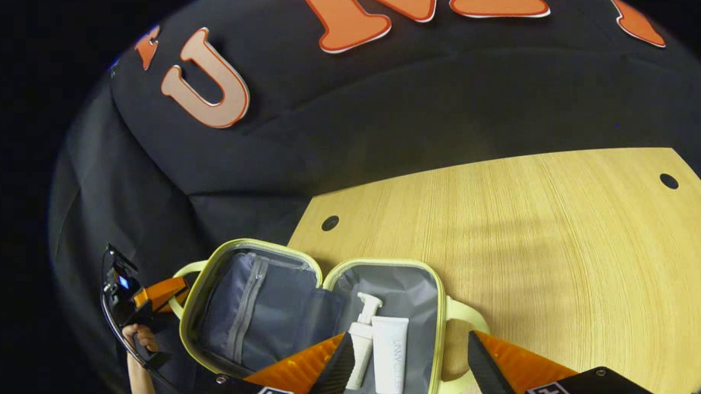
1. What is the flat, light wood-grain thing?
a table top
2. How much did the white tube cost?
The photo can't show what the tube cost.
3. Measure how far the white squeeze tube at pixel (390, 357) and the white pump bottle at pixel (362, 336) are from each other. Reply in plain English.
The 3D distance between the white squeeze tube at pixel (390, 357) and the white pump bottle at pixel (362, 336) comes to 6.3 cm.
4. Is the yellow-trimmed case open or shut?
open
5. Quick check: how far is the point at (511, 257) from the point at (363, 141)? Reply in plain English.
The Euclidean distance from the point at (511, 257) to the point at (363, 141) measures 42.6 cm.
6. What distance separates the light wooden bench at pixel (561, 257) from the point at (439, 341)? Reply in plain English.
From the light wooden bench at pixel (561, 257) to the point at (439, 341) it is 26.4 cm.
